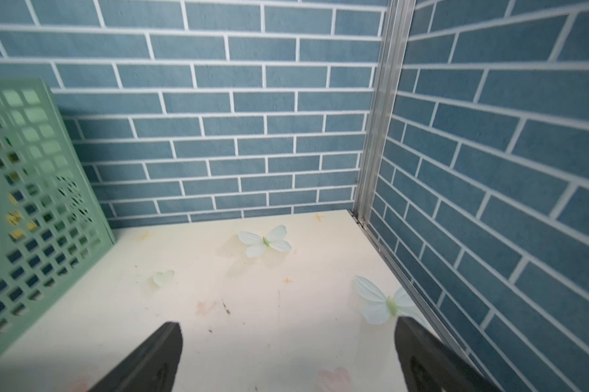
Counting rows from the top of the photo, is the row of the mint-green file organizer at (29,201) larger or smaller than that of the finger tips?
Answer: The row number is smaller for the mint-green file organizer at (29,201).
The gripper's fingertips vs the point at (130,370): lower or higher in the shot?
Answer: The gripper's fingertips are higher in the shot.
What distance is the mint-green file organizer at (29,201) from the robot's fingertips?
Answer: I'd put it at 17 inches.
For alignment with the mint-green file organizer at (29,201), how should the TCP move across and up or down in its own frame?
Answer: The gripper should go 14 inches left and 2 inches down.
